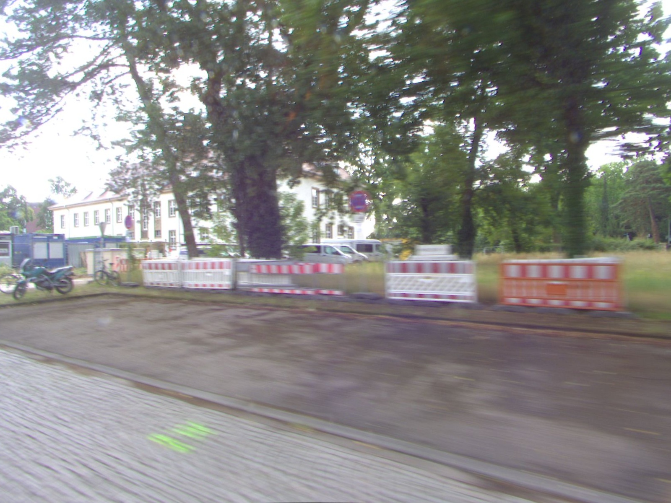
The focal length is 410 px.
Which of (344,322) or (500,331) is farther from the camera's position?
(344,322)

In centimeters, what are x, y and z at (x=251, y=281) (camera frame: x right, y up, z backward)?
(-273, -94, -1313)

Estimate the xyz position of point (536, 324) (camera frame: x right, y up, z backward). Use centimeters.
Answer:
(379, -132, -799)

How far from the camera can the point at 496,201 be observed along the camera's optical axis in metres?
30.2

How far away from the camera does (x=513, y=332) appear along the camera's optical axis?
7689mm

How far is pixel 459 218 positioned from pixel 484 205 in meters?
5.59

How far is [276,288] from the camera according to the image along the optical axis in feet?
41.3

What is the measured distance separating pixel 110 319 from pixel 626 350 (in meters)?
10.2

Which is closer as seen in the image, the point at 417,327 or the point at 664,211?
the point at 417,327

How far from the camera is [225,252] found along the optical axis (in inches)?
979

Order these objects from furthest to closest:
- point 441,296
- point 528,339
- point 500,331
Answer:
point 441,296 → point 500,331 → point 528,339

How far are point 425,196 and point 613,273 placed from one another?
2057 cm

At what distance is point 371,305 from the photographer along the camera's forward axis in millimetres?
10405

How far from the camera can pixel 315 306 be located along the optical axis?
34.1 ft

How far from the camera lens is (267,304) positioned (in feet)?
36.4

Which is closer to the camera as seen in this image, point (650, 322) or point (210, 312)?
point (650, 322)

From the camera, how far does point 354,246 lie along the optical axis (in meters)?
35.2

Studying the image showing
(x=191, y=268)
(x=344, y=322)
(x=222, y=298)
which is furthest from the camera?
(x=191, y=268)

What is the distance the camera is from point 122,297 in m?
13.8

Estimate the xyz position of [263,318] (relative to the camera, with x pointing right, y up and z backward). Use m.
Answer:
(-1.62, -1.46, -9.16)

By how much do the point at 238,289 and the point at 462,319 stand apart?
7742mm

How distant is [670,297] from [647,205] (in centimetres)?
8390

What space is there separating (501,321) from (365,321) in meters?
2.67
